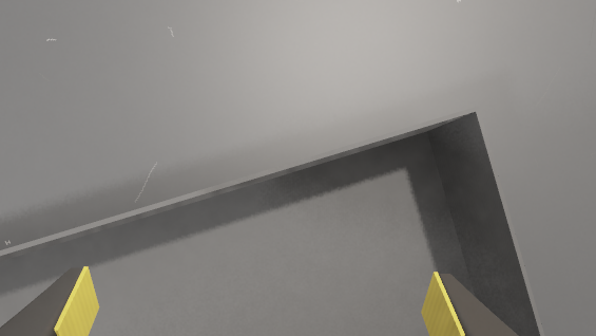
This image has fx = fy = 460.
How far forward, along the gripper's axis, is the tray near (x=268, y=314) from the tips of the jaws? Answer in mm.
61 millimetres
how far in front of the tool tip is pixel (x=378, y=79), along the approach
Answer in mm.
141 millimetres
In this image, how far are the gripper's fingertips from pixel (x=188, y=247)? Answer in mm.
98 millimetres
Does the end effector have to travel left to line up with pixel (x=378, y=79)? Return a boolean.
false
